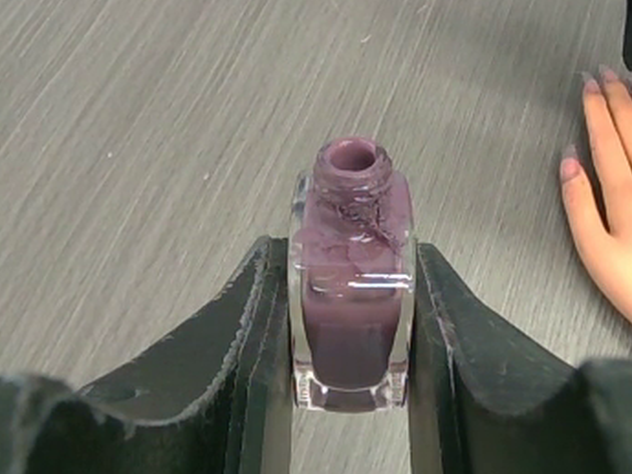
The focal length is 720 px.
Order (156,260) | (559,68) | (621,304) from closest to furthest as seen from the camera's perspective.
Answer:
(621,304) → (156,260) → (559,68)

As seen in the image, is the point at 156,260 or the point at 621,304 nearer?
the point at 621,304

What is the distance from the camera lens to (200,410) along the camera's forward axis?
6.6 cm

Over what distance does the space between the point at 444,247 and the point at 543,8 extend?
19.5 cm

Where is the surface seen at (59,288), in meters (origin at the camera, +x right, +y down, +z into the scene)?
(-0.143, 0.028, 0.417)

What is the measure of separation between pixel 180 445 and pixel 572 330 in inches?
14.34

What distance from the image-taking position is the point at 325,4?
48.9 centimetres

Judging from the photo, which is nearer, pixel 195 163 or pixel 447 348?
pixel 447 348

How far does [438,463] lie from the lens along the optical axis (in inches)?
3.10

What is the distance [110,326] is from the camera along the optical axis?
40.6 centimetres

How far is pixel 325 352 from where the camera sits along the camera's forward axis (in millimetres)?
116

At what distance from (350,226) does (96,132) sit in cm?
37.9

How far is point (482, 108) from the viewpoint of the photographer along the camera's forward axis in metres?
0.45

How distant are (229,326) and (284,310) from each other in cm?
1.6

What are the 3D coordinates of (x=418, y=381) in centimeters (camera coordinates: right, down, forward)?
(1.5, 2.1, 10.5)

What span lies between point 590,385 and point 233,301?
7.9 centimetres

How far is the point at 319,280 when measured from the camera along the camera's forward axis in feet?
0.36

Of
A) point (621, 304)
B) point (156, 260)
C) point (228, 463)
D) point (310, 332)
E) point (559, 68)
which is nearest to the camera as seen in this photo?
point (228, 463)

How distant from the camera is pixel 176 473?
54mm

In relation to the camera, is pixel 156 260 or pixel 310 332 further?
pixel 156 260

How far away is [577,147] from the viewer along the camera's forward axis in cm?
43.0

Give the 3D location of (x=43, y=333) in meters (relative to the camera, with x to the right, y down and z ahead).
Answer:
(-0.147, 0.052, 0.407)

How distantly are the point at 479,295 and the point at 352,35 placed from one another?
0.646ft
